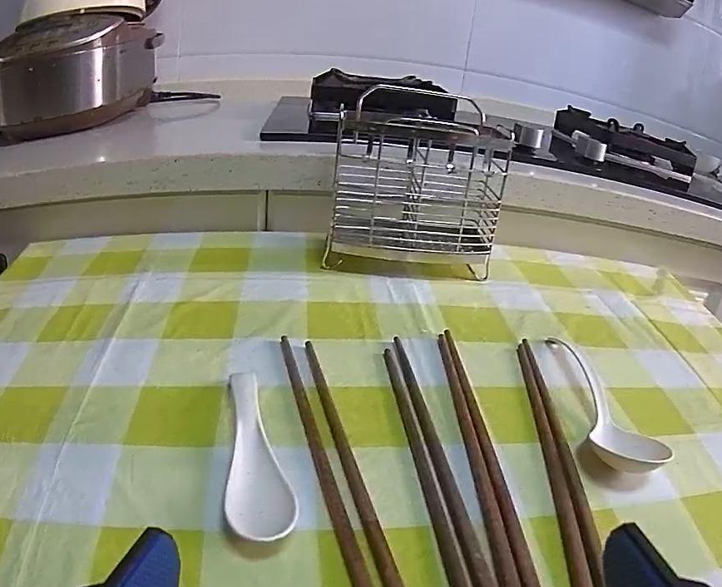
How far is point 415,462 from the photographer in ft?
0.913

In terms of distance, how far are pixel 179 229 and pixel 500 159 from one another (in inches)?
13.76

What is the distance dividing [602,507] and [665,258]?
19.77 inches

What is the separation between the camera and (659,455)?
27.4cm

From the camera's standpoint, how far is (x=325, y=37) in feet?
3.251

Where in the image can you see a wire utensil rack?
(416, 191)

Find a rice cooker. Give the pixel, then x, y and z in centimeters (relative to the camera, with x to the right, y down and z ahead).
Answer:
(71,75), at (-42.2, -34.0, 62.2)

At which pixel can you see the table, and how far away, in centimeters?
(4, 424), 27.3 centimeters

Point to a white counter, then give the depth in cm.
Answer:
(195, 150), 52.7 cm

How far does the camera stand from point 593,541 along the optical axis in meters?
0.227

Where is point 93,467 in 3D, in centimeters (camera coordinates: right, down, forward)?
(-15.4, 9.2, 25.2)

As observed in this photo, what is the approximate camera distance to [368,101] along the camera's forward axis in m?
0.712

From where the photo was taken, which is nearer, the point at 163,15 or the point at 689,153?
the point at 689,153

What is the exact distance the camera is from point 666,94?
1078mm

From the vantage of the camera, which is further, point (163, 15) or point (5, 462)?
point (163, 15)

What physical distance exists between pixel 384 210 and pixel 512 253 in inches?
7.42

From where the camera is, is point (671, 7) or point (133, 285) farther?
point (671, 7)

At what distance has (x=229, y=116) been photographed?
74.3 centimetres

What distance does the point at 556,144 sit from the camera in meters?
0.798

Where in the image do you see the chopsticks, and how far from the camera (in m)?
(453,501), 0.251 m

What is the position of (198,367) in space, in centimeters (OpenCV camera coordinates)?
(-11.4, 4.9, 34.3)

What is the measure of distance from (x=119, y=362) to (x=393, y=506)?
222 mm

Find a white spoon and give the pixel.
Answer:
[258, 474]
